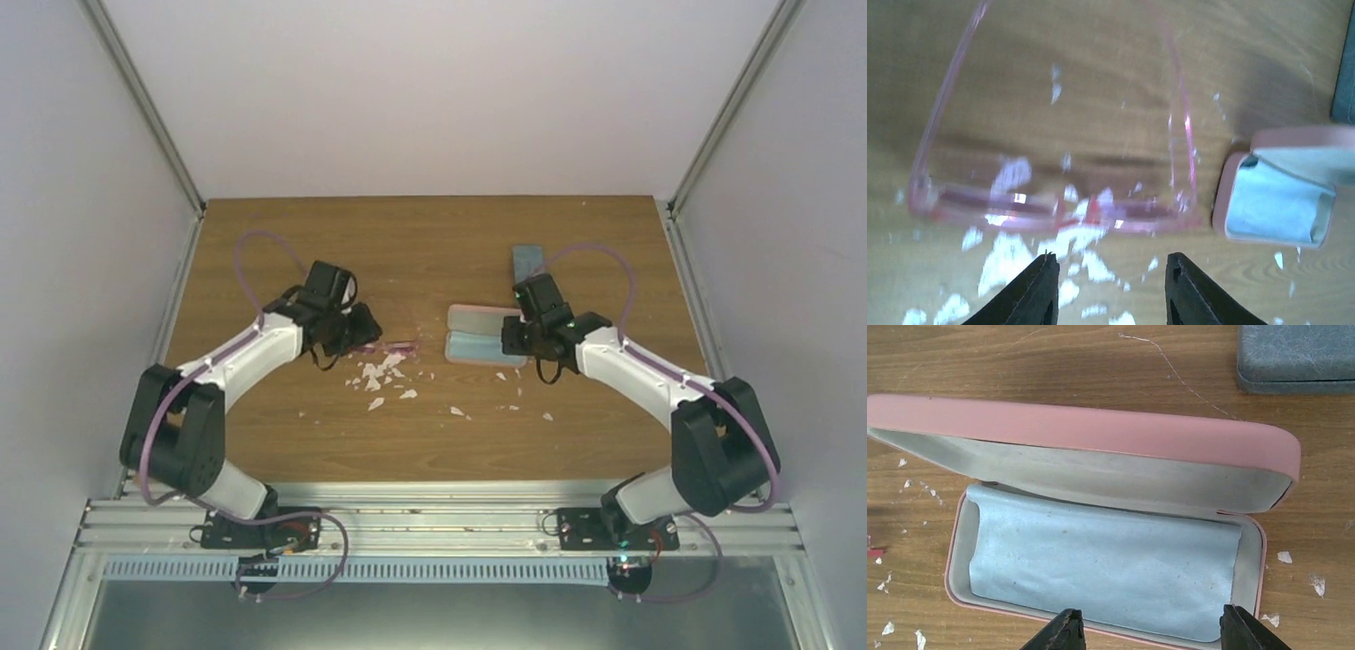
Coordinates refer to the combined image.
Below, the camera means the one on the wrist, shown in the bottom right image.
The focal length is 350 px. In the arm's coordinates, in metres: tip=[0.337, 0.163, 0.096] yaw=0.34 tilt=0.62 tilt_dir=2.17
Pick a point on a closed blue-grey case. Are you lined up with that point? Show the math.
Closed blue-grey case: at (1318, 339)
Spot straight below the gripper: (1182, 594)
Gap right in the picture ≈ 0.063 m
Gap up in the picture ≈ 0.109 m
Picture right, in the arm's axes = (cos(yaw), sin(yaw)) = (cos(0.34), sin(0.34)) = (0.943, 0.333)
Picture up, in the arm's axes = (-sin(yaw), cos(yaw)) = (-0.333, 0.943)
Move = gap right · picture right + gap up · picture up = 0.063 · (0.943, 0.333) + 0.109 · (-0.333, 0.943) = (0.023, 0.124) m
New position = tip + move = (0.337, 0.163) + (0.023, 0.124) = (0.360, 0.287) m
Distance to move = √(0.023² + 0.124²) = 0.126 m
Lined up (within 0.02 m)? 0.126 ≥ 0.02, so no
